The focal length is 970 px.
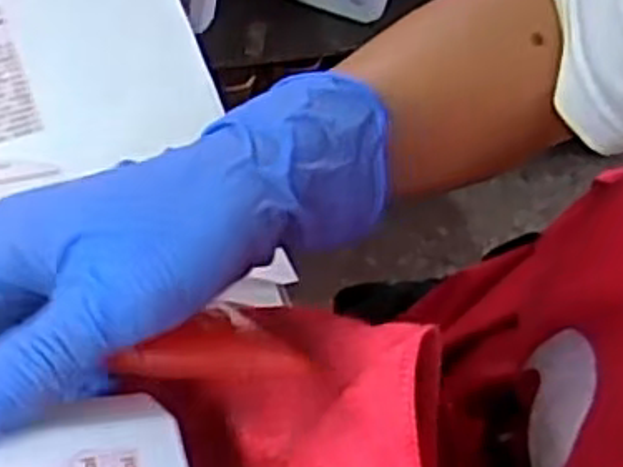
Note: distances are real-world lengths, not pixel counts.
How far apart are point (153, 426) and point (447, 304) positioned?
1.066 feet

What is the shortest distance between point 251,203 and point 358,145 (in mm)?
55

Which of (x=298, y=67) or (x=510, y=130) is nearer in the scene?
(x=510, y=130)

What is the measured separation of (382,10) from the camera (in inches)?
35.81

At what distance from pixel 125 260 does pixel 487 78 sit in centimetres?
17.8

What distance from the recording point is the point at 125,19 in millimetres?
455

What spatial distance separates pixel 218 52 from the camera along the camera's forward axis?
2.898 ft

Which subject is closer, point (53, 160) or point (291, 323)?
point (291, 323)

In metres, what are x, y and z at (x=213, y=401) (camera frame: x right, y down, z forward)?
(-0.031, 0.052, 0.305)

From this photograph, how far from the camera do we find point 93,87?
435 millimetres

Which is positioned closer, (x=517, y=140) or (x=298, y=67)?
(x=517, y=140)

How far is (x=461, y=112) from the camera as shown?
367 millimetres

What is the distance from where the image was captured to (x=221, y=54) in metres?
0.88

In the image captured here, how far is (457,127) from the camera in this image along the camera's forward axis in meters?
0.37

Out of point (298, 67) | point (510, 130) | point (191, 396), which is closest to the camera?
point (191, 396)

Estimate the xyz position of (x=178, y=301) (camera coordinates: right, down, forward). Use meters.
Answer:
(-0.036, 0.018, 0.261)

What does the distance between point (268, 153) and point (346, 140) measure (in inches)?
1.37

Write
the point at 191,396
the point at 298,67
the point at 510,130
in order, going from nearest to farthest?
the point at 191,396, the point at 510,130, the point at 298,67

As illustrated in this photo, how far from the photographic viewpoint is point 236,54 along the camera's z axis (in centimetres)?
88.7

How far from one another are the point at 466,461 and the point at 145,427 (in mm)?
245

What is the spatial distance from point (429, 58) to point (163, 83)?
142 millimetres

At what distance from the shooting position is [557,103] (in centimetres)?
37.8

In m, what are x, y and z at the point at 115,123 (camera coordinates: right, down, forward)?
(-0.089, -0.050, 0.431)
